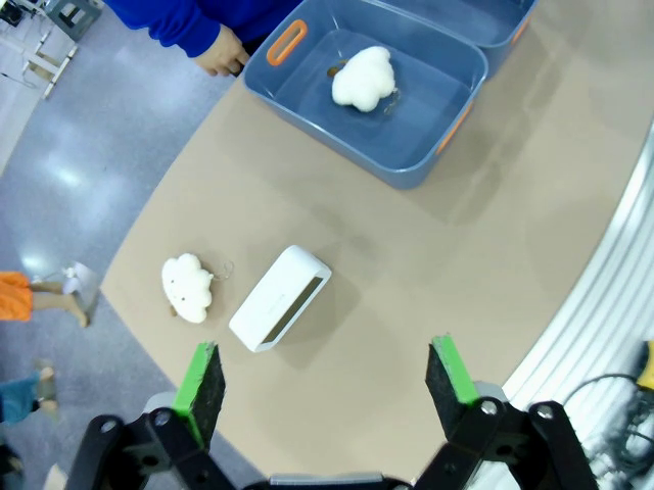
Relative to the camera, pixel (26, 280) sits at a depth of 149.7 centimeters.
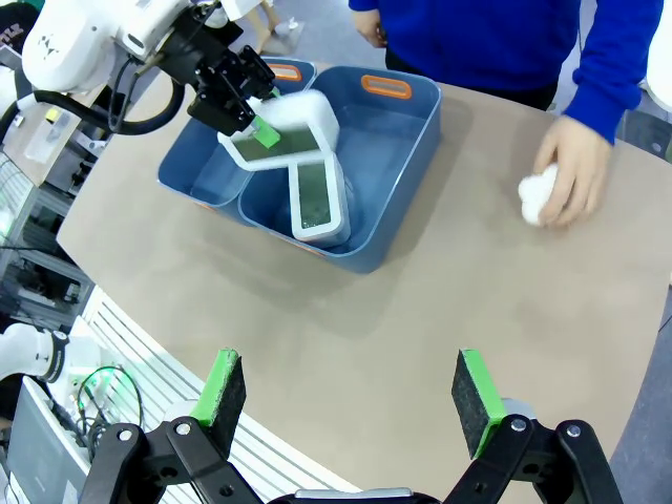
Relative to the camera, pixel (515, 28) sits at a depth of 46.5 centimeters.
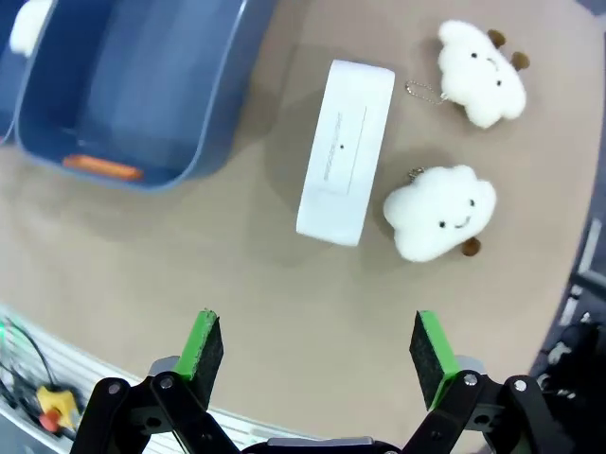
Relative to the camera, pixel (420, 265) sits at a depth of 31.1 centimeters.
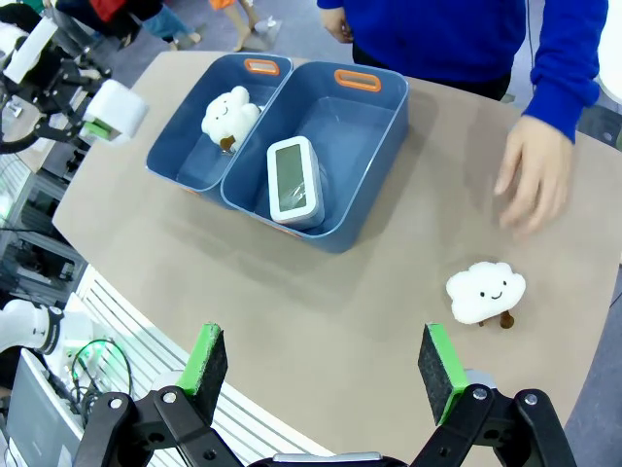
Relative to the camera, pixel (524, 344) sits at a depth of 38.4 centimeters.
